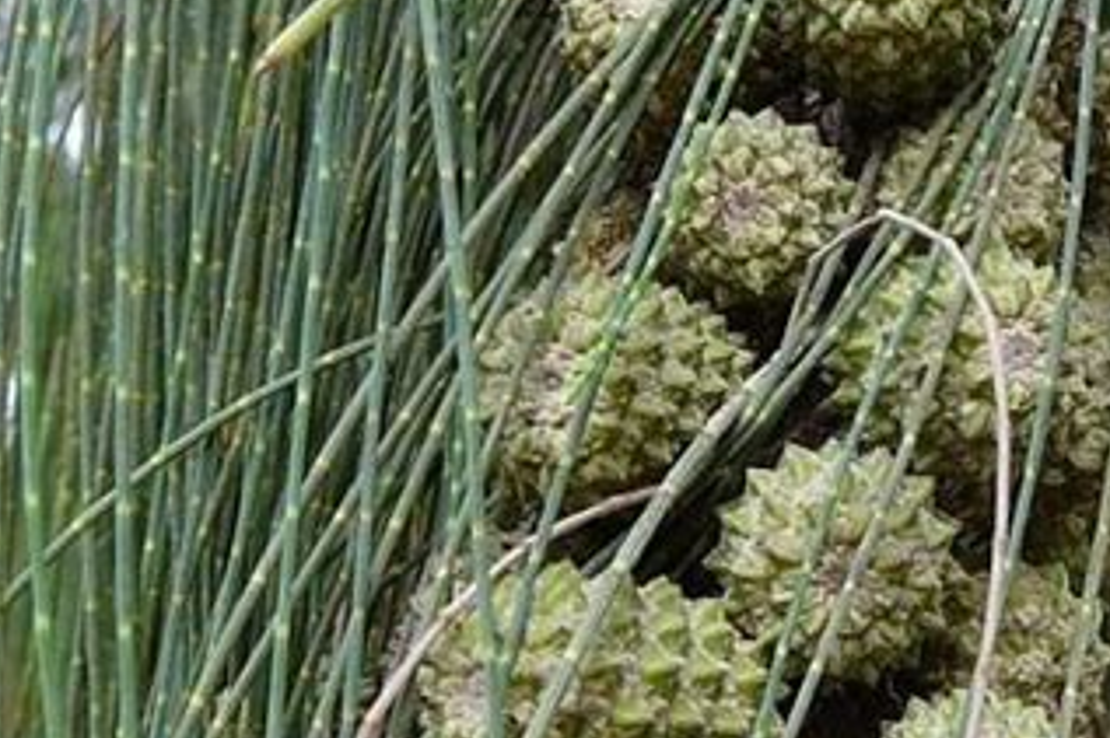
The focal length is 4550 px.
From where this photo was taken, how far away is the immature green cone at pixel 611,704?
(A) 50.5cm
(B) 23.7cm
B

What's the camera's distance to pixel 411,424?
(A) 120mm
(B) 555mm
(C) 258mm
C

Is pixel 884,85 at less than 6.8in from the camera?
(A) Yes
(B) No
B

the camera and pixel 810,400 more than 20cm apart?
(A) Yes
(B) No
A

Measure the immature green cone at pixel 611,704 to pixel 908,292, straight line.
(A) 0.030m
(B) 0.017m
A

